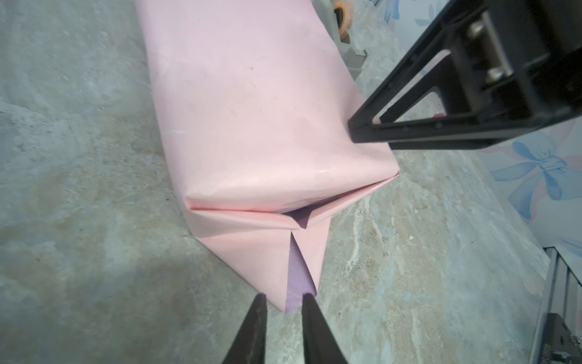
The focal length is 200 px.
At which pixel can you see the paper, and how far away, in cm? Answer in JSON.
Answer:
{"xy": [252, 110], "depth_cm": 10.4}

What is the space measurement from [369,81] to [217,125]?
348mm

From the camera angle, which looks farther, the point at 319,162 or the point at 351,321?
the point at 351,321

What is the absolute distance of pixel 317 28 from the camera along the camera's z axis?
0.558 feet

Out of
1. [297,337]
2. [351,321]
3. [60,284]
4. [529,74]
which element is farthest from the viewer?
[351,321]

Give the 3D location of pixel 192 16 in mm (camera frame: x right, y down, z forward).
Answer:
(-51, -85, 110)

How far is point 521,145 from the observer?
431 millimetres

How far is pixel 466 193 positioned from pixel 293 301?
1.229ft

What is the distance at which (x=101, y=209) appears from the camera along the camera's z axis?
0.122 meters

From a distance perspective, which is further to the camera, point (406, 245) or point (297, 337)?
point (406, 245)

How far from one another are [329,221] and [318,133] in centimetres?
9.3

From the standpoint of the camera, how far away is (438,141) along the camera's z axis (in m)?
0.116

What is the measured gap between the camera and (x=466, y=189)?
1.174ft

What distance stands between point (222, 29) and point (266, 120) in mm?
60

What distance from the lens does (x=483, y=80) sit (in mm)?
91

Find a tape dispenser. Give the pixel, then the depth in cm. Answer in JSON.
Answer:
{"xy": [343, 16], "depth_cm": 28.1}

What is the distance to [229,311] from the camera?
0.131 m

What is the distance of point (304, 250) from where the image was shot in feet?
0.543

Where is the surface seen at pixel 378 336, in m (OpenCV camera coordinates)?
(0.077, 0.119, 0.171)
